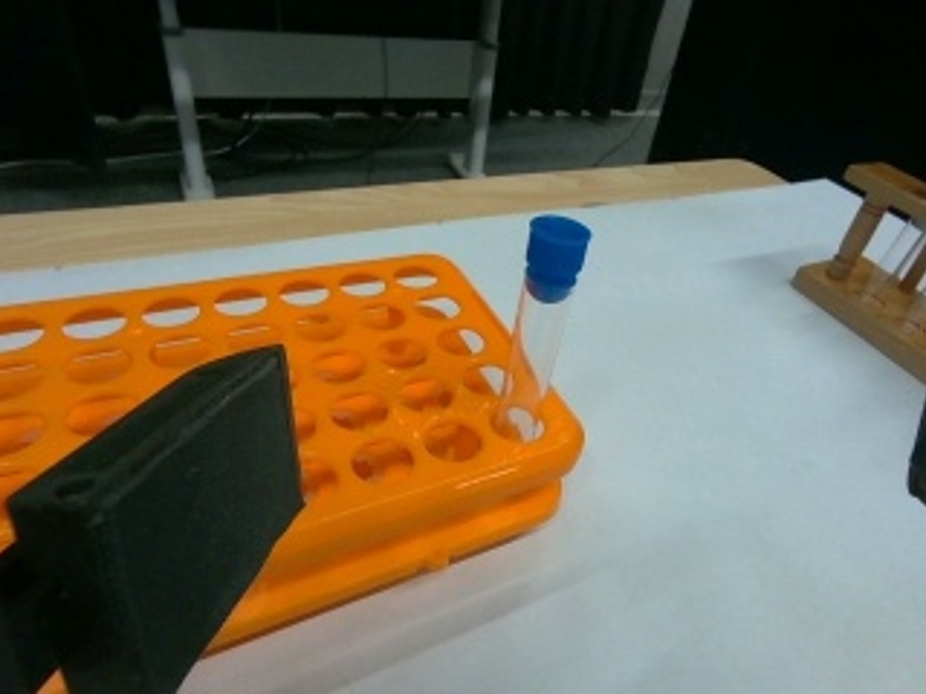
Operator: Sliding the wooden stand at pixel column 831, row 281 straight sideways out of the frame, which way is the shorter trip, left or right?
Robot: right
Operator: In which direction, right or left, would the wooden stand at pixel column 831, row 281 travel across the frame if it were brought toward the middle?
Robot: left
